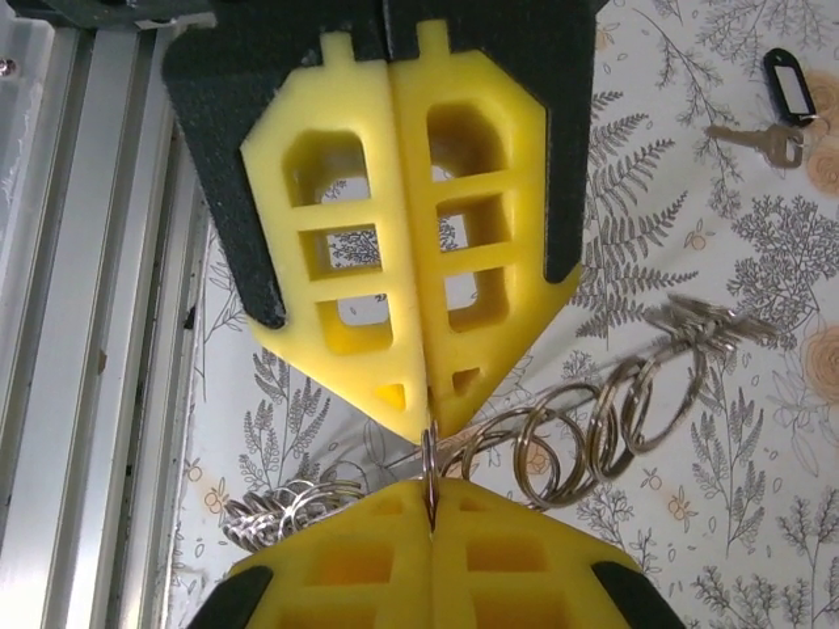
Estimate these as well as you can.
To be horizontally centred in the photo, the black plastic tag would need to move left.
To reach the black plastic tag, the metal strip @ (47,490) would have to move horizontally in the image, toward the right.
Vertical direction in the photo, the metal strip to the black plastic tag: up.
